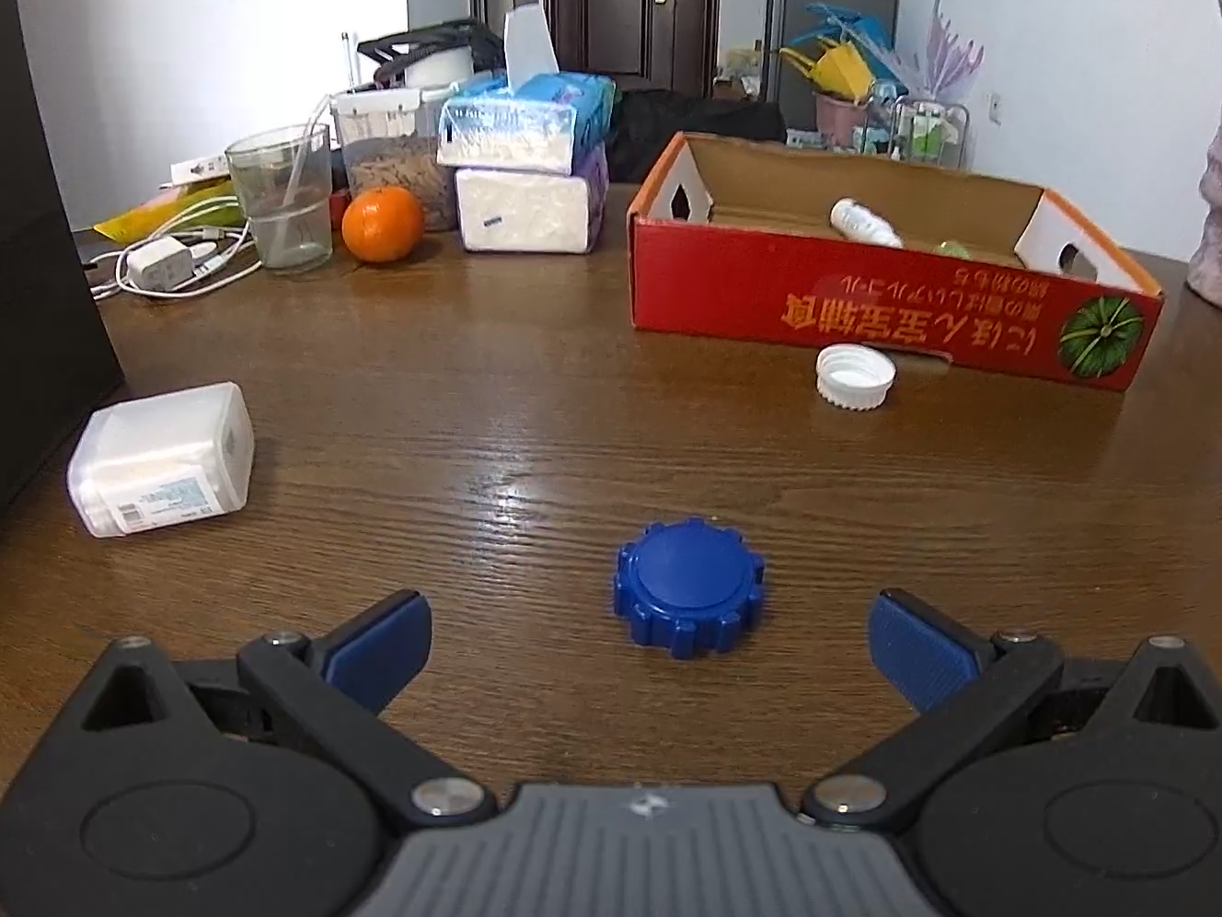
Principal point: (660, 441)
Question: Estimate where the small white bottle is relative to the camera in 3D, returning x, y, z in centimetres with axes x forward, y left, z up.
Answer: (50.2, -16.5, 15.8)

